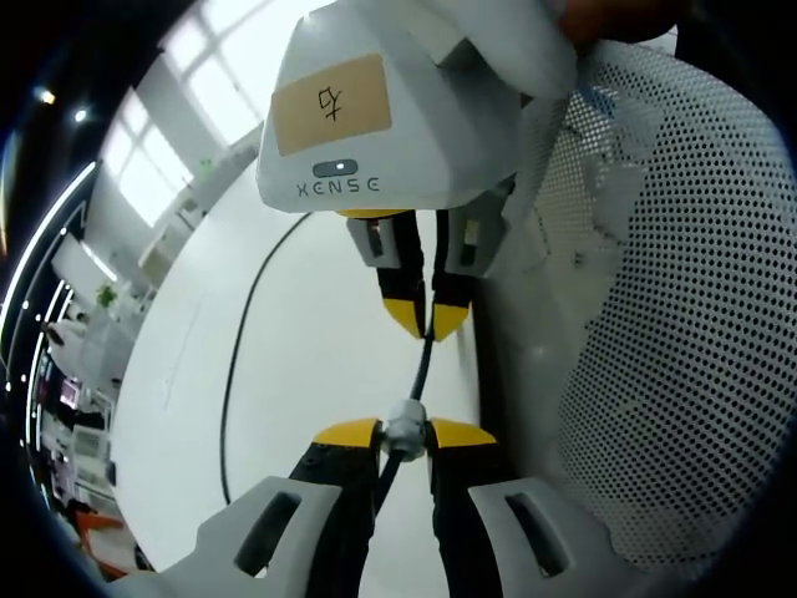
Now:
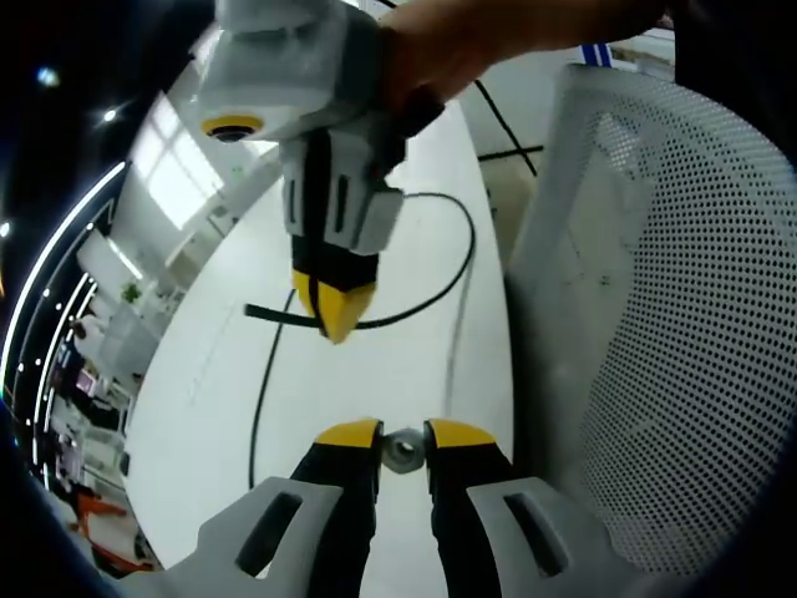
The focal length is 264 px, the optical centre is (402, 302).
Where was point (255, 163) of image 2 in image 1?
[224, 154]
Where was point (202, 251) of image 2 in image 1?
[172, 247]
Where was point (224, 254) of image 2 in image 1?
[193, 248]
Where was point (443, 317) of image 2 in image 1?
hidden
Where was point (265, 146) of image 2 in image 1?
[235, 135]
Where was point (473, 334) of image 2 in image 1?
hidden
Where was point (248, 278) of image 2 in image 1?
[215, 270]
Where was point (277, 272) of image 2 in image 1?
[242, 262]
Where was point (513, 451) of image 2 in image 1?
hidden
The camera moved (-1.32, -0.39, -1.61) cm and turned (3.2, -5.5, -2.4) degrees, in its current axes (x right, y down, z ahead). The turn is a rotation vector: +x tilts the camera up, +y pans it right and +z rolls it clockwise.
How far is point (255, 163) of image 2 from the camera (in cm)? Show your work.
Match in image 1: (224, 154)
Lens distortion: too large to triangulate
Depth by eye ≈ 215.4 cm
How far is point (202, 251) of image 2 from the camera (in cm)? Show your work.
Match in image 1: (172, 247)
Lens distortion: too large to triangulate
Depth by eye ≈ 243.9 cm
